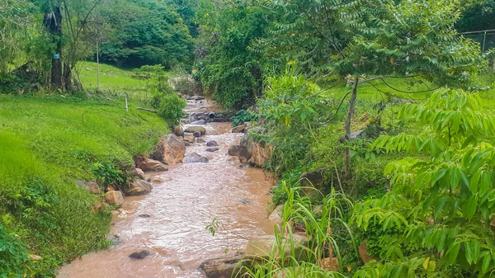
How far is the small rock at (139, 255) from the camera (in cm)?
598.8
